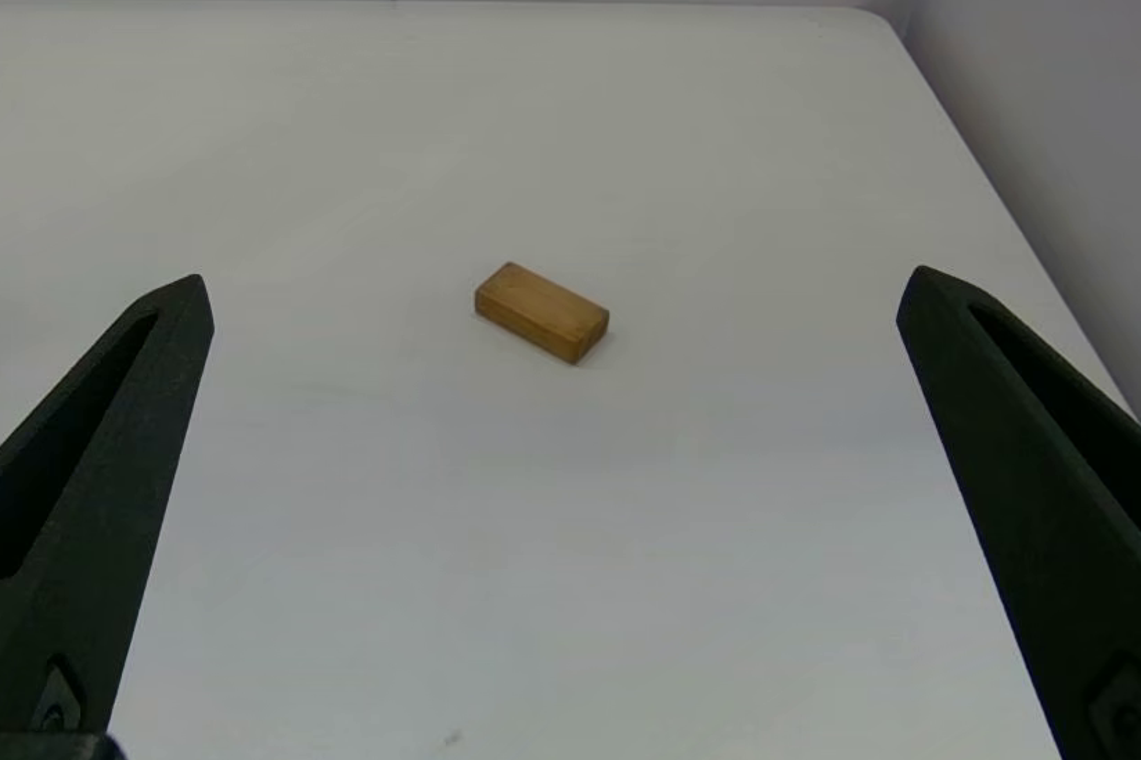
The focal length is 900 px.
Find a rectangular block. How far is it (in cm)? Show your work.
Pixel: (542, 312)
Edges: (485, 281), (597, 342)
Span in the image = sqrt((597 - 485)^2 + (342 - 281)^2) = 128 px
Actual span ≈ 6.3 cm
Distance from the camera = focal length * actual span / span in the image = 900 * 6.3 / 128 = 44.3 cm
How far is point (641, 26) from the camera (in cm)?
69.3
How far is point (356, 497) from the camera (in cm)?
37.0
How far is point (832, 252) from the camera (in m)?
0.488
